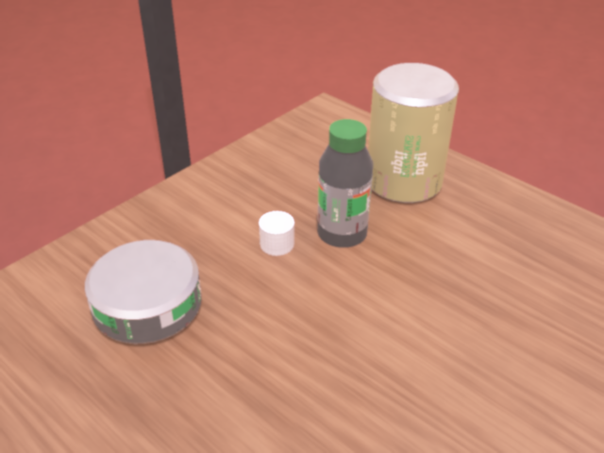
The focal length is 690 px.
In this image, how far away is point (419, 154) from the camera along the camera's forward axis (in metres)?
0.605

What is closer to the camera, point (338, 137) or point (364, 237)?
point (338, 137)

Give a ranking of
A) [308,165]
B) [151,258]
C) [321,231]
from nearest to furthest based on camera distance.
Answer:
1. [151,258]
2. [321,231]
3. [308,165]

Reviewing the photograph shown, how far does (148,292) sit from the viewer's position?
505mm

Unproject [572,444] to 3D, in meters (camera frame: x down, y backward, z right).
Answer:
(0.142, -0.450, 0.177)

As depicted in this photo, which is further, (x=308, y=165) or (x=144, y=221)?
(x=308, y=165)

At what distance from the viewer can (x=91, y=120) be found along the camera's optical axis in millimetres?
2514

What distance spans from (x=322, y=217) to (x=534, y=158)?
1.933 m

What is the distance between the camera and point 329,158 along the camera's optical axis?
1.806ft

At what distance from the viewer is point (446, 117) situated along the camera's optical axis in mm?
592

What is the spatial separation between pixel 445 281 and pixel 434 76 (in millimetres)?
181

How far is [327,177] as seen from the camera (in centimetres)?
55.5

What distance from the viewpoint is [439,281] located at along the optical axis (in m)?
0.565

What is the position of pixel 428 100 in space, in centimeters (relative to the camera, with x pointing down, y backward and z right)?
(-10.5, -57.4, 10.6)

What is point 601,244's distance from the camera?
60.1 cm

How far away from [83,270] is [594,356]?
40.7 cm

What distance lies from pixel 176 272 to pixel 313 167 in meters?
0.220

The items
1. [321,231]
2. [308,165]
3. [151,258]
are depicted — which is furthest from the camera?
[308,165]

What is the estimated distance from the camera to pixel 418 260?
58.5 centimetres

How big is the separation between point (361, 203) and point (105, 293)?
21.6 cm

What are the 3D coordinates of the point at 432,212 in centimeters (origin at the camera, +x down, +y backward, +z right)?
(-1.3, -63.4, 12.1)

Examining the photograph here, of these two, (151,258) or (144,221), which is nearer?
(151,258)

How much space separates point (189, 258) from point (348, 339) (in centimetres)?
13.8
